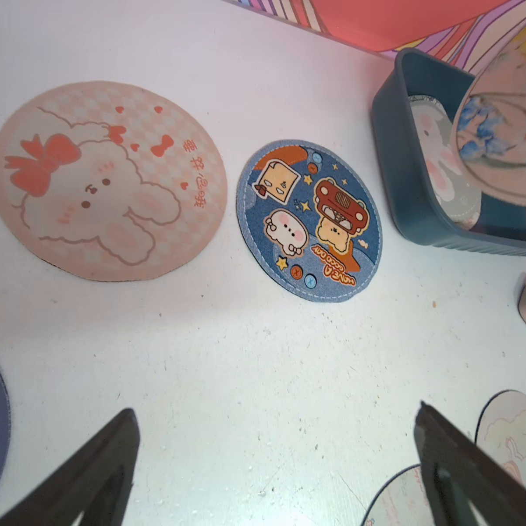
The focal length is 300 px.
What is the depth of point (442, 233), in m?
0.326
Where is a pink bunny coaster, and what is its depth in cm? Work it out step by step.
Pixel: (107, 170)
Endpoints: (67, 270), (148, 91)
Size in the image = sqrt((148 - 67)**2 + (270 - 91)**2) = 196 px
True size ~ 17.8 cm
Distance = focal length * true size / size in the image = 300 * 17.8 / 196 = 27.2 cm
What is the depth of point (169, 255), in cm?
25.0
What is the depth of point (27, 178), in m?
0.225
